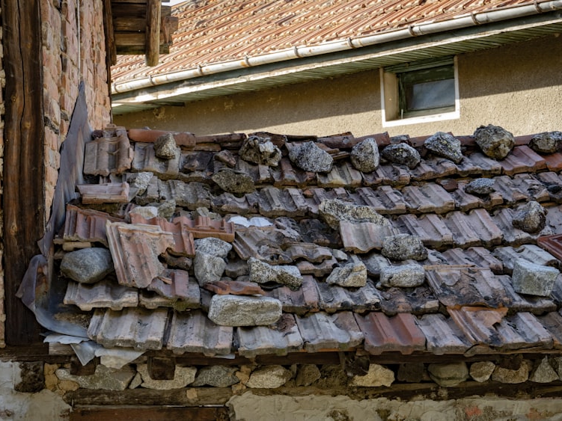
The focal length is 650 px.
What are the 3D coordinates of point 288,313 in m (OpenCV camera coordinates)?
(0.04, 0.50, 3.17)

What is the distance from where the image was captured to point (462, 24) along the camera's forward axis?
6527 mm

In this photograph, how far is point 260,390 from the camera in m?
3.26

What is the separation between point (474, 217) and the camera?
13.3ft

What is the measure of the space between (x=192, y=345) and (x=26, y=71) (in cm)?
158

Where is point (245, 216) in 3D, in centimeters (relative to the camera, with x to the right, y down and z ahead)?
(-21, 4, 385)

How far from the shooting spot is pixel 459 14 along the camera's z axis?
6530 mm

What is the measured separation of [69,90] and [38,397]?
177 centimetres

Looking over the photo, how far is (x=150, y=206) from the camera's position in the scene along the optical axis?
3.56 meters

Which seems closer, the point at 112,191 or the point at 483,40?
the point at 112,191

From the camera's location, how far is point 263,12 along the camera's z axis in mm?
9880

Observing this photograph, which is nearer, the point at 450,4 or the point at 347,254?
the point at 347,254

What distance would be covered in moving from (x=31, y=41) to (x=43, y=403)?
1779mm

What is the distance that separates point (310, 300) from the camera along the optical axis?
3.18 metres

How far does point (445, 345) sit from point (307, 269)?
805 mm

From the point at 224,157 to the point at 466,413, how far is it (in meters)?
2.06

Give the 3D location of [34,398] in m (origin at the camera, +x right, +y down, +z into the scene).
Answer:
(-1.19, 0.92, 3.11)

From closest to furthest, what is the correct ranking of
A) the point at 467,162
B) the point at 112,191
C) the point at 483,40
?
the point at 112,191 → the point at 467,162 → the point at 483,40

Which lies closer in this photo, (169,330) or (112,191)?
(169,330)

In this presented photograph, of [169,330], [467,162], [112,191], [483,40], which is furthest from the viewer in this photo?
[483,40]

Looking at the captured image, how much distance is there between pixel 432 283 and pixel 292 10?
6.88 m

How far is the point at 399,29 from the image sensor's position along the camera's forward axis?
6.78m

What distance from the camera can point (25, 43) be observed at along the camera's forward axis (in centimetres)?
317
